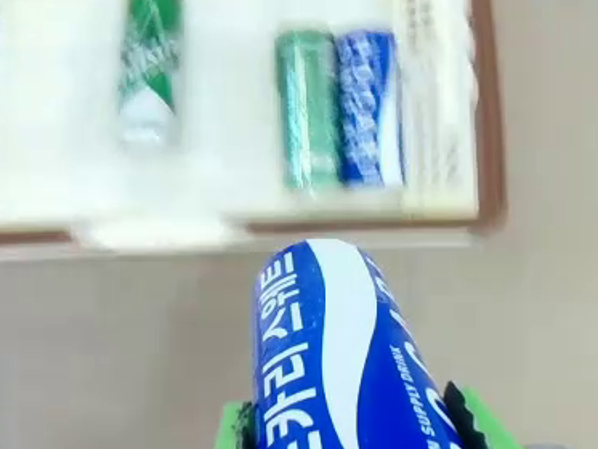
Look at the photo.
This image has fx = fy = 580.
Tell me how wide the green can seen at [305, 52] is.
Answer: 4.5 centimetres.
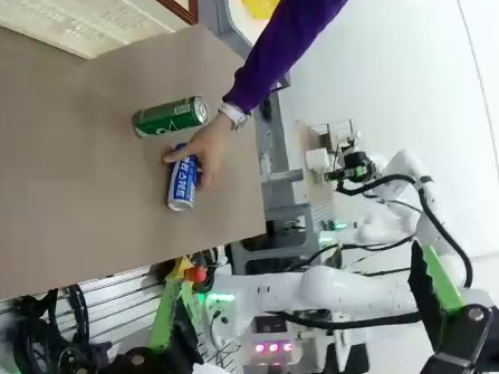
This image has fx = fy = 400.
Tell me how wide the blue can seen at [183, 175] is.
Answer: 5.6 centimetres.
